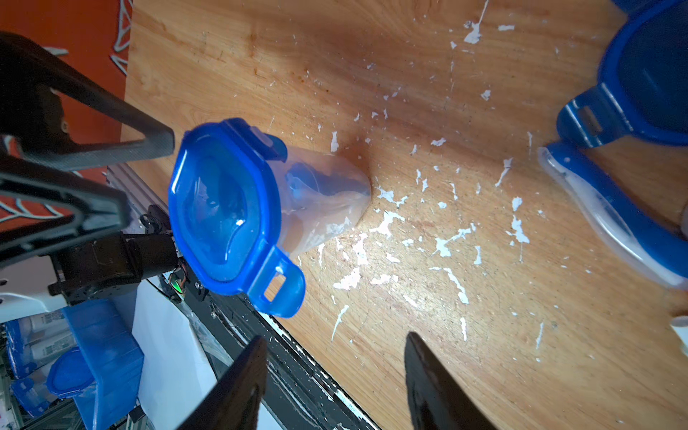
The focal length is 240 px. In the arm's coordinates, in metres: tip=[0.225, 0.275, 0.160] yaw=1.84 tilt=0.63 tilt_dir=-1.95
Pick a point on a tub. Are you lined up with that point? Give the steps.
Tub: pixel (230, 208)
Where the gripper would land, going straight down: (418, 255)
Gap right in the picture ≈ -0.063 m
Gap up in the picture ≈ 0.047 m
Picture right, in the arm's axes = (cos(yaw), sin(yaw)) = (cos(1.84), sin(1.84)) = (-0.266, 0.964)
Picture up, in the arm's axes = (-sin(yaw), cos(yaw)) = (-0.964, -0.266)
Move = gap right × picture right + gap up × picture up = -0.063 × (-0.266, 0.964) + 0.047 × (-0.964, -0.266) = (-0.029, -0.073) m
New position = tip + move = (0.225, 0.275) + (-0.029, -0.073) = (0.196, 0.202) m
Distance to move = √((-0.029)² + (-0.073)²) = 0.079 m
Lined up (within 0.02 m)? 0.079 ≥ 0.02, so no
